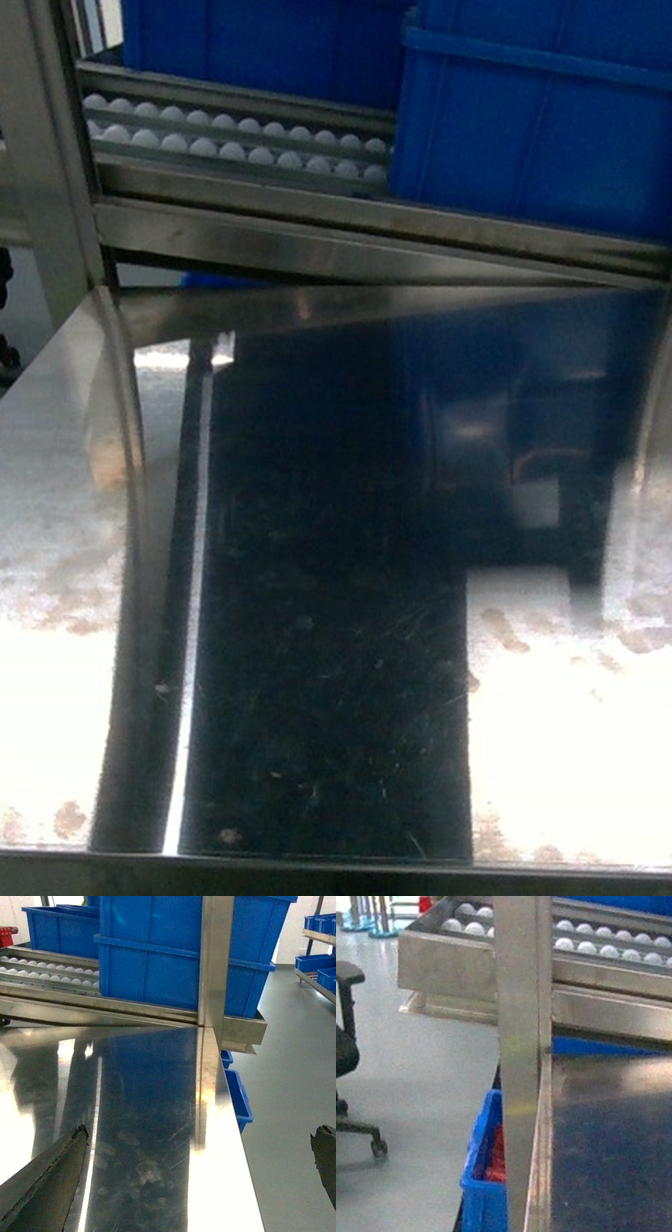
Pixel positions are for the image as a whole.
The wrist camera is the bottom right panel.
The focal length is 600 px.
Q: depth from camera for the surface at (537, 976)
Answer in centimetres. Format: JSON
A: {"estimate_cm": 71.4}
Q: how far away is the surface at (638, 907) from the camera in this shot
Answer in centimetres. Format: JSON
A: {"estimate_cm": 121.8}
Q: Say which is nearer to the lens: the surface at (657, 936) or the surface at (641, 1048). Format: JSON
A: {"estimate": "surface at (641, 1048)"}
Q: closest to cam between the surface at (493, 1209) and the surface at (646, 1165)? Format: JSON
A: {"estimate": "surface at (646, 1165)"}
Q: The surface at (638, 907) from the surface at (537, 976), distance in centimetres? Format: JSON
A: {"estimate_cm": 59.5}
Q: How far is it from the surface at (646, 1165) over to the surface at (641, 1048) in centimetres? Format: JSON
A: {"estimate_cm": 29.0}
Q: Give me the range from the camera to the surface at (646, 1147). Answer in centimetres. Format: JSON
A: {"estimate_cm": 53.8}
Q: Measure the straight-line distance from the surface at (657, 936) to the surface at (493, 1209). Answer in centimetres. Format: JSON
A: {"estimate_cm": 60.2}
